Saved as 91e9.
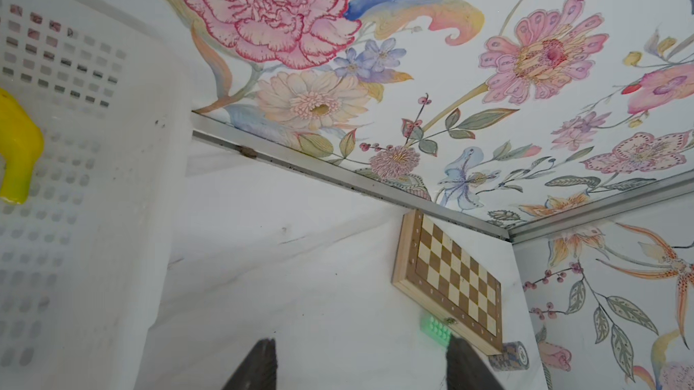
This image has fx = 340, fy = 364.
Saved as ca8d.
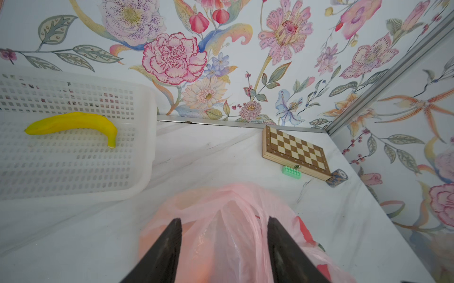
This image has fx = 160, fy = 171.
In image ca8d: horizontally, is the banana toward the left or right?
left
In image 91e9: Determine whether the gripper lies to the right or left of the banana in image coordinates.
right
